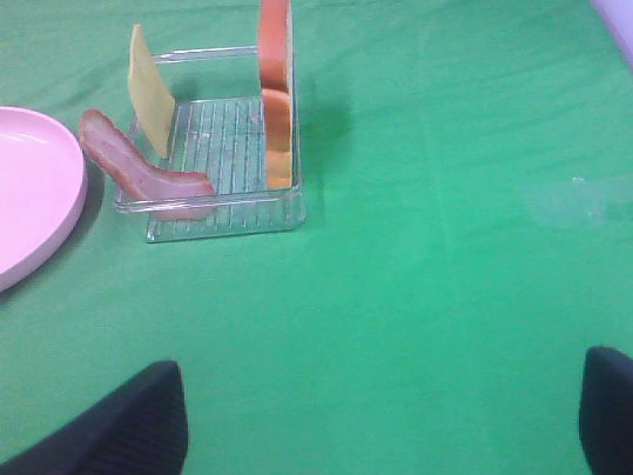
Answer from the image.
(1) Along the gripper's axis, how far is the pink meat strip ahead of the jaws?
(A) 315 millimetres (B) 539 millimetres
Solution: A
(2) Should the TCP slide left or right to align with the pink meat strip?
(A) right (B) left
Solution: B
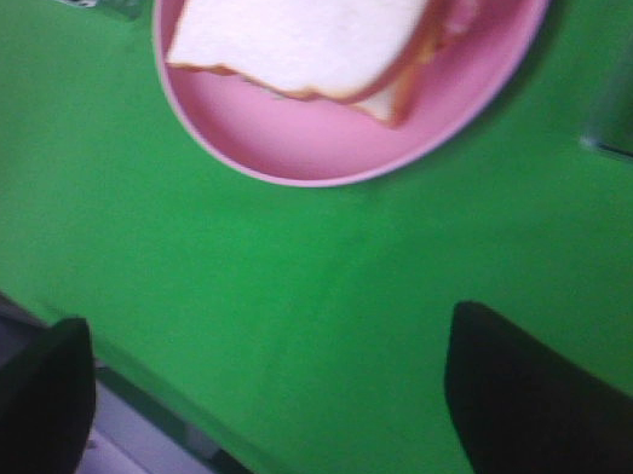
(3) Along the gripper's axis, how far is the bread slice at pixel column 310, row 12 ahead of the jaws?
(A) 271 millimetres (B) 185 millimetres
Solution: B
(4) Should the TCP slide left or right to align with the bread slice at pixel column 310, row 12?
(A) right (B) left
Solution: A
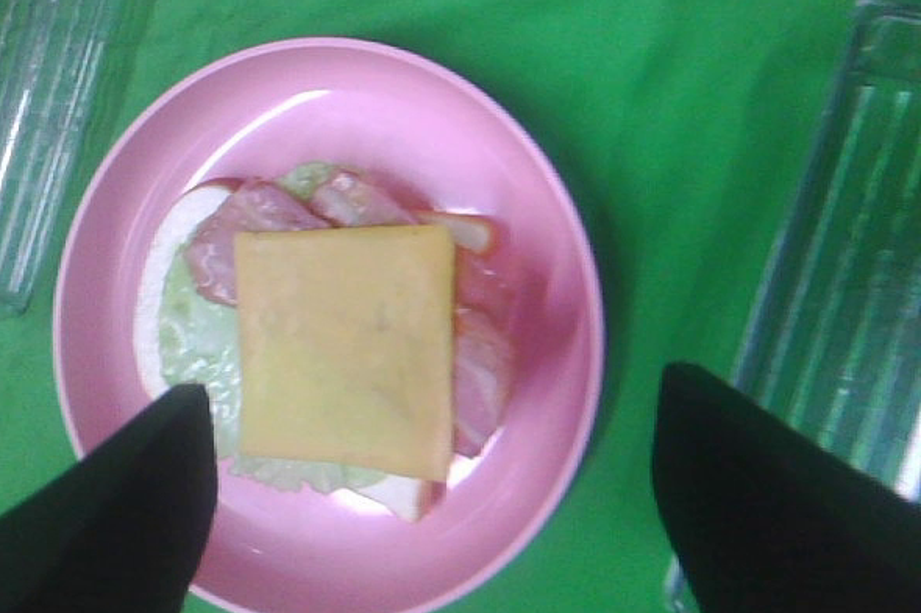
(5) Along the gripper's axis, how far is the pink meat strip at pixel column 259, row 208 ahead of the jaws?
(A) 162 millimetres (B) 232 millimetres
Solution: A
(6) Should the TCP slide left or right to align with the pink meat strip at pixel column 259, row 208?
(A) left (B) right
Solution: A
